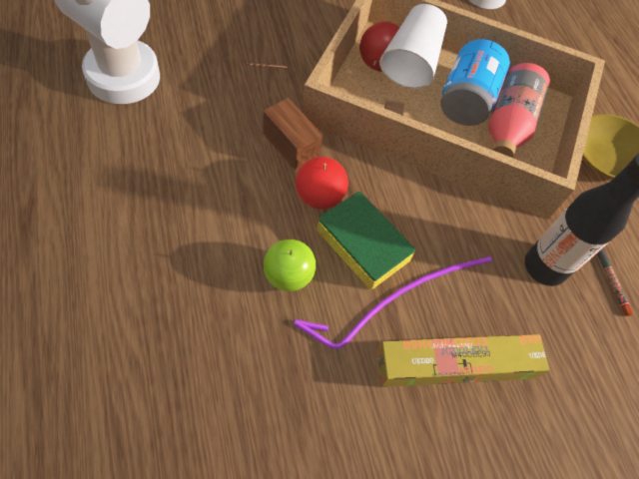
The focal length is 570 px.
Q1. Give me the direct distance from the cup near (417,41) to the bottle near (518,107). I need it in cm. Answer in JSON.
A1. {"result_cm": 17.1}

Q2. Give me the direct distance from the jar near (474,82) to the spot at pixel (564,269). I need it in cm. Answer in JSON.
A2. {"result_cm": 29.0}

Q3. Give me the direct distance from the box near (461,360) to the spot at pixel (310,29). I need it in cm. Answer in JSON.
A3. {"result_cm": 58.9}

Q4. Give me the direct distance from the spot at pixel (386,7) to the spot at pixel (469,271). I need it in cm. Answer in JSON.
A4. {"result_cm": 45.9}

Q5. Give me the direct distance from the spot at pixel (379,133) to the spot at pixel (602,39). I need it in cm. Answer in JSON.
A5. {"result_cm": 49.7}

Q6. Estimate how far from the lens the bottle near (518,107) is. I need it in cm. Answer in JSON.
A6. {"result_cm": 80.1}

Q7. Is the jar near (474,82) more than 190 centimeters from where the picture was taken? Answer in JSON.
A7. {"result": false}

